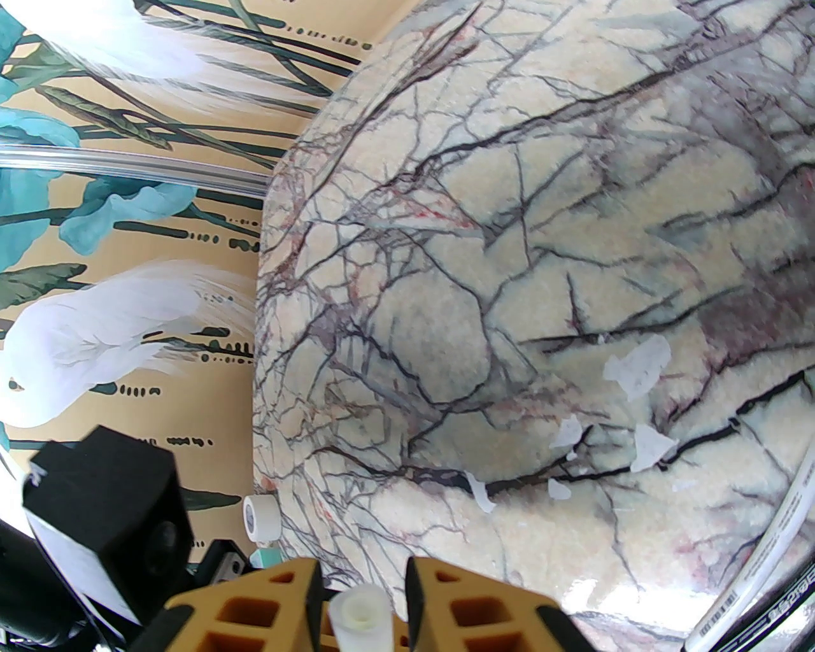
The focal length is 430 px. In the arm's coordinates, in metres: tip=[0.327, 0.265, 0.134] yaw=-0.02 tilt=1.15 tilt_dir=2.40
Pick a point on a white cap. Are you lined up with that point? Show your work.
White cap: at (360, 617)
Going straight down, the gripper lands at: (627, 463)
Offset right in the picture ≈ -0.005 m
Offset up in the picture ≈ -0.022 m
Picture right, in the arm's axes = (cos(yaw), sin(yaw)) = (cos(-0.02), sin(-0.02)) = (1.000, -0.020)
Picture up, in the arm's axes = (-sin(yaw), cos(yaw)) = (0.020, 1.000)
Move = offset right * picture right + offset up * picture up = -0.005 * (1.000, -0.020) + (-0.022) * (0.020, 1.000) = (-0.005, -0.022) m
Target = tip + move = (0.327, 0.265) + (-0.005, -0.022) = (0.322, 0.243) m
Length of the move = sqrt((-0.005)^2 + (-0.022)^2) = 0.023 m
Lined up (within 0.02 m)? 0.023 >= 0.02, so no
